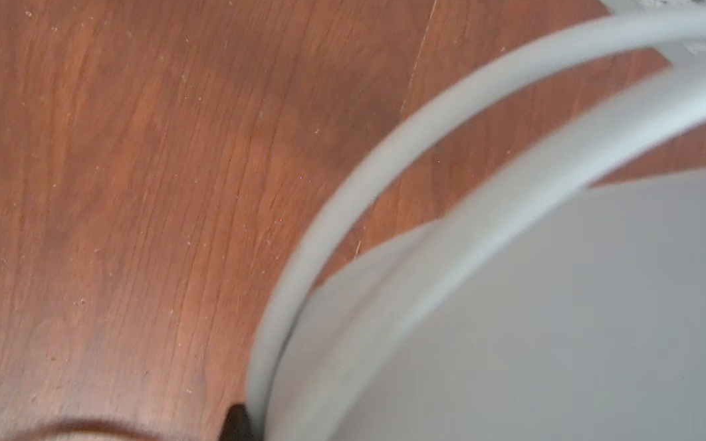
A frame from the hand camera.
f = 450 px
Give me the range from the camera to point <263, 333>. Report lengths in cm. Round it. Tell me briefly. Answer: Point <263, 333> is at a depth of 9cm.
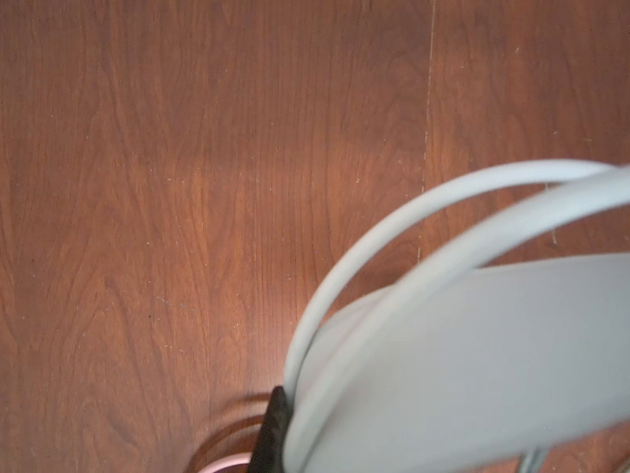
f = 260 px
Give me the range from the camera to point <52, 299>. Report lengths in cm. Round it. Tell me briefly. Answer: Point <52, 299> is at a depth of 20cm.
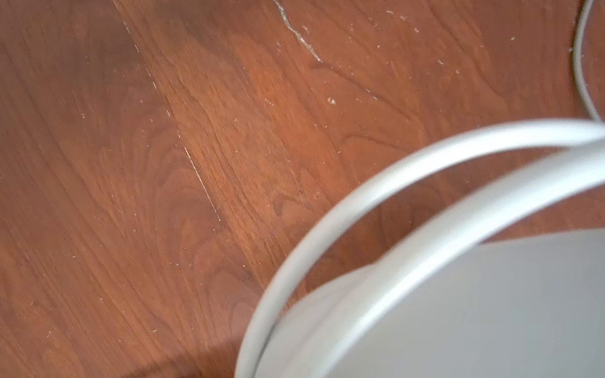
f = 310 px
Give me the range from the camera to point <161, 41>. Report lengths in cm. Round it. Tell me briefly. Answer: Point <161, 41> is at a depth of 21cm.
